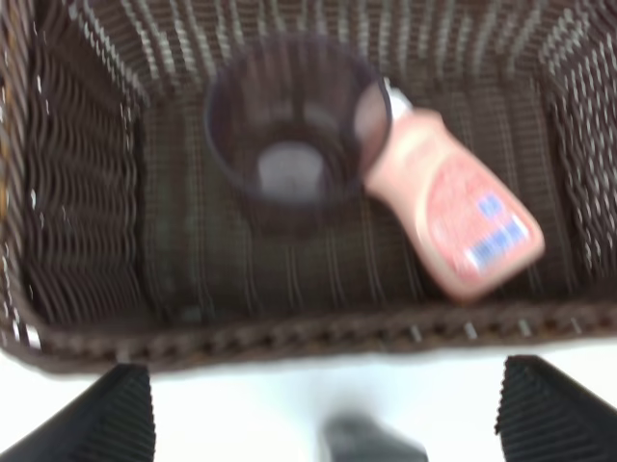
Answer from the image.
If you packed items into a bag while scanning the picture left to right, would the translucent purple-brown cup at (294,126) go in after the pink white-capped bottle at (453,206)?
no

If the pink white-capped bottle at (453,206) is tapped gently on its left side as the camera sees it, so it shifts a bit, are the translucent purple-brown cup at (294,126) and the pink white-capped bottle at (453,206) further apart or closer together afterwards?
further apart

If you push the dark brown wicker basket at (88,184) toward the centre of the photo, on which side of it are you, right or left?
left

